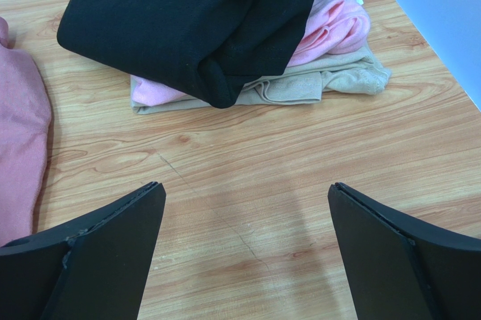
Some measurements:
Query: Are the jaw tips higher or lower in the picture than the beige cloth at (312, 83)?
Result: lower
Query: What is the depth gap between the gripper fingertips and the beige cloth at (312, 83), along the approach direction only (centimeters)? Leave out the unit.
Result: 12.3
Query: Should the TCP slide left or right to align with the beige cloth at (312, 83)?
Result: right
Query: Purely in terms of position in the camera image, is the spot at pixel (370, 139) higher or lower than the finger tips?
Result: higher
